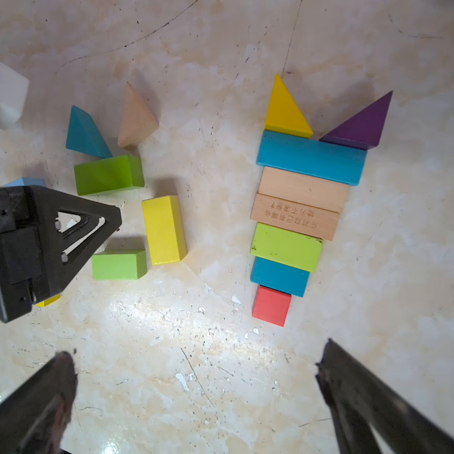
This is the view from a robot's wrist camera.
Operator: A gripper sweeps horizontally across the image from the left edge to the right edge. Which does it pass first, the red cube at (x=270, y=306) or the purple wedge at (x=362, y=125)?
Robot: the red cube
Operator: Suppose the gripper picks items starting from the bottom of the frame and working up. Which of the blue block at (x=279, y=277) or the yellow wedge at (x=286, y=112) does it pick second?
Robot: the yellow wedge
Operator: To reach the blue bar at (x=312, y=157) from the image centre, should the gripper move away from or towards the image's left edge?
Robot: away from
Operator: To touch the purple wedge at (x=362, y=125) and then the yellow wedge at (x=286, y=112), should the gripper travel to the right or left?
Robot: left
